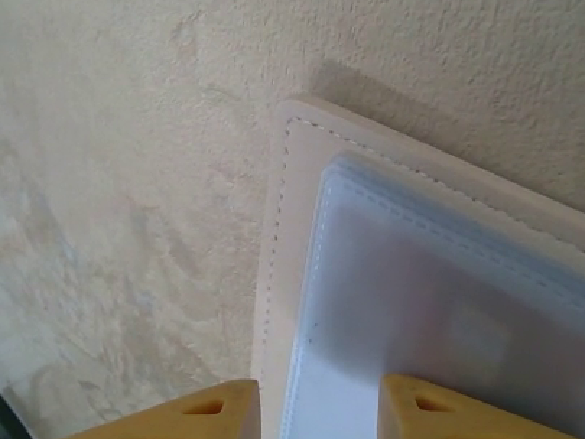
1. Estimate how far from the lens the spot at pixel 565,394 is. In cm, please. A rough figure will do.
7 cm.
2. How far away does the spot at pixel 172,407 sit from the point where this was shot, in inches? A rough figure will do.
3 in.
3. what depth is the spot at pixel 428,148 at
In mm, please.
80 mm.
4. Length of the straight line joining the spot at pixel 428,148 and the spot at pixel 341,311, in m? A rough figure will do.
0.03 m.
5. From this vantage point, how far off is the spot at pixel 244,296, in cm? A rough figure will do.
13 cm.
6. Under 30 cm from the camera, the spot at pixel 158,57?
Yes.
